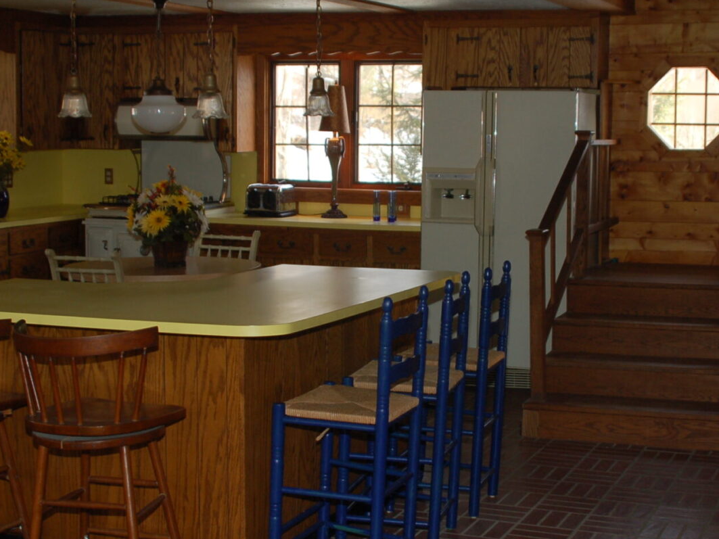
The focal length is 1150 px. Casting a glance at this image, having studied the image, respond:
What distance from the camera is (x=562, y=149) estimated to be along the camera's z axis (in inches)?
269

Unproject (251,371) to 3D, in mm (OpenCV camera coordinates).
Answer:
(-355, 337, 3797)

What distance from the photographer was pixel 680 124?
7.51 m

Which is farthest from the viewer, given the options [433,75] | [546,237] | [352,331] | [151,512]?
[433,75]

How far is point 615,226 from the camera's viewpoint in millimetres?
7742

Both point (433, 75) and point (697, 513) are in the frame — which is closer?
point (697, 513)

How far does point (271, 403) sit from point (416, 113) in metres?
4.70

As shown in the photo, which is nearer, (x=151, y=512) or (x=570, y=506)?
(x=151, y=512)

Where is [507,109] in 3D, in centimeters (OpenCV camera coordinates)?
(90, -97, 692)

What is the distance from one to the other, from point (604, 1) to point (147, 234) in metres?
2.92

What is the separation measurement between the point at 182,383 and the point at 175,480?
336 millimetres

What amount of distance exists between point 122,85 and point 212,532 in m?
5.28

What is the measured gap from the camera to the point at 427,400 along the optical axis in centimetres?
429

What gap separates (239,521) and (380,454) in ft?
1.77

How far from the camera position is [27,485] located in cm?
419

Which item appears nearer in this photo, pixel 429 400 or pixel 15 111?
pixel 429 400

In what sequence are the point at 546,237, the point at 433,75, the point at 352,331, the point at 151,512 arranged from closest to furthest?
the point at 151,512 → the point at 352,331 → the point at 546,237 → the point at 433,75

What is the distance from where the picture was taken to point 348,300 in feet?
13.8

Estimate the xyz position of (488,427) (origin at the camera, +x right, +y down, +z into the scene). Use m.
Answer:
(0.66, 0.81, 5.87)

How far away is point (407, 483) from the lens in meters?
3.98

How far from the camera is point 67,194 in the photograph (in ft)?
30.1

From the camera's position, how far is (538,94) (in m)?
6.85

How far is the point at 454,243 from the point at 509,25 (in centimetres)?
150
